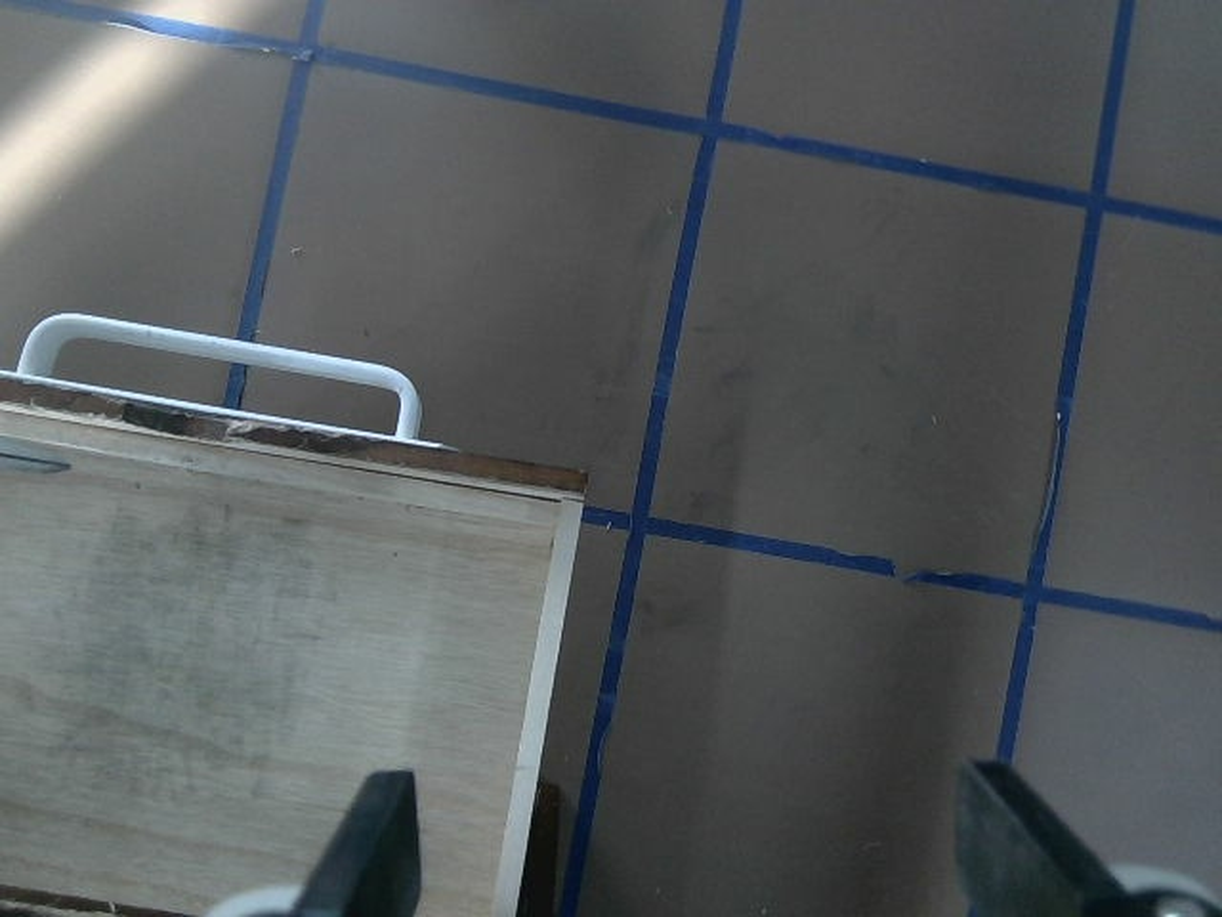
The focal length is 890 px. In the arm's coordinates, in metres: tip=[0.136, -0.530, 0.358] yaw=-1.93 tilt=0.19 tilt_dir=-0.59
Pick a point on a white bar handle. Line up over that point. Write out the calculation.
White bar handle: pixel (52, 333)
Going straight down, the gripper lands at: (617, 609)
Error right in the picture ≈ -0.236 m
Error up in the picture ≈ 0.130 m
Picture right, in the arm's axes = (cos(yaw), sin(yaw)) = (cos(-1.93), sin(-1.93)) = (-0.352, -0.936)
Picture up, in the arm's axes = (-sin(yaw), cos(yaw)) = (0.936, -0.352)
Move = error right × picture right + error up × picture up = -0.236 × (-0.352, -0.936) + 0.130 × (0.936, -0.352) = (0.205, 0.175) m
New position = tip + move = (0.136, -0.530) + (0.205, 0.175) = (0.341, -0.355) m
Distance to move = √(0.205² + 0.175²) = 0.270 m
Lined up already (within 0.02 m)? 0.270 ≥ 0.02, so no
